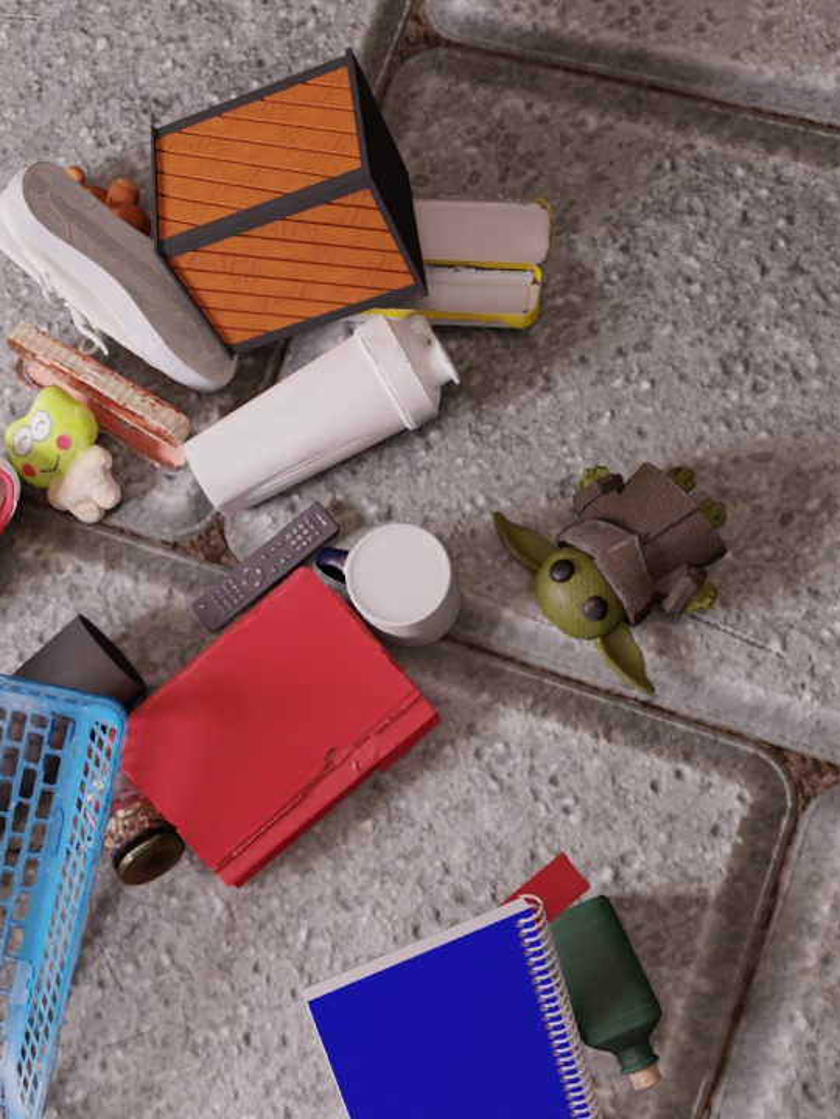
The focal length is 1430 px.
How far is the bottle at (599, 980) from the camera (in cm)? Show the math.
Edges: (584, 899), (639, 1087)
Actual size ≈ 14.1 cm
Size in the image = √((639 − 584)² + (1087 − 899)²) = 196 px
Depth = focal length × actual size / size in the image = 1430 × 14.1 / 196 = 102.9 cm
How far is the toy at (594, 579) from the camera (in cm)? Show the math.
Edges: (492, 520), (726, 520)
Actual size ≈ 17.7 cm
Size in the image = 726 − 492 = 234 px
Depth = focal length × actual size / size in the image = 1430 × 17.7 / 234 = 108.2 cm
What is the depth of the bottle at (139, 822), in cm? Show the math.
Edges: (117, 780), (184, 852)
Actual size ≈ 7.8 cm
Size in the image = √((184 − 117)² + (852 − 780)²) = 98 px
Depth = focal length × actual size / size in the image = 1430 × 7.8 / 98 = 113.8 cm
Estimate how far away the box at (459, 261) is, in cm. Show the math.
Edges: (366, 311), (539, 311)
Actual size ≈ 14.5 cm
Size in the image = 539 − 366 = 173 px
Depth = focal length × actual size / size in the image = 1430 × 14.5 / 173 = 119.9 cm
